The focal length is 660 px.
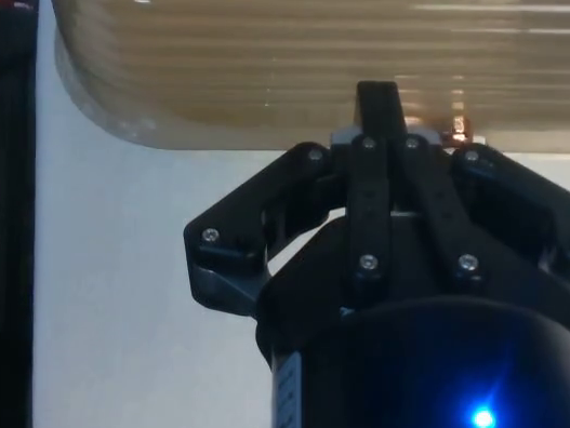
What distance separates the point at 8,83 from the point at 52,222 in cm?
75.5

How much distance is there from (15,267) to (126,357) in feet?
3.04

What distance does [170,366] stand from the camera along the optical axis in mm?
614

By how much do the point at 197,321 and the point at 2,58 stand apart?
26.56 inches

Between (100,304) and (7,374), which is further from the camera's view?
(7,374)

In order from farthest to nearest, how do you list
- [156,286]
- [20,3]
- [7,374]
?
[7,374] → [20,3] → [156,286]

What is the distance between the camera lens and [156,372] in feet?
2.03

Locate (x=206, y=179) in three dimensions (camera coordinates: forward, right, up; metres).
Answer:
(0.536, -0.064, 0.028)

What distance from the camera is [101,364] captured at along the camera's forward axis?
2.027 ft

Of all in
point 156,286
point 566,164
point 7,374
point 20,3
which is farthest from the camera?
point 7,374

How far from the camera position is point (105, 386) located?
24.72 inches

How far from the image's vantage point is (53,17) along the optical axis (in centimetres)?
49.0

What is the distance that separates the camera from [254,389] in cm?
61.9

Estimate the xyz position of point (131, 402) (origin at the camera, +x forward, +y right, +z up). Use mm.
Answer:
(634, -147, -181)

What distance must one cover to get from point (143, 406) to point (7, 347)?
995 millimetres

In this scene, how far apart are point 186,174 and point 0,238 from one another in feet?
3.33

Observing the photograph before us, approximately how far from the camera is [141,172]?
1.761 ft

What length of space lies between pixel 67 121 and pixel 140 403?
0.28 m

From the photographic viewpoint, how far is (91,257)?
1.874 ft

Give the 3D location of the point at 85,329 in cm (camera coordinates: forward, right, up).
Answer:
(60.2, -18.2, -10.5)

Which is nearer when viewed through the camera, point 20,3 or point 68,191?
point 68,191

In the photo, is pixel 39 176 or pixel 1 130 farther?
pixel 1 130

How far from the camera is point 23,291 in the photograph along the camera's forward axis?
1449mm
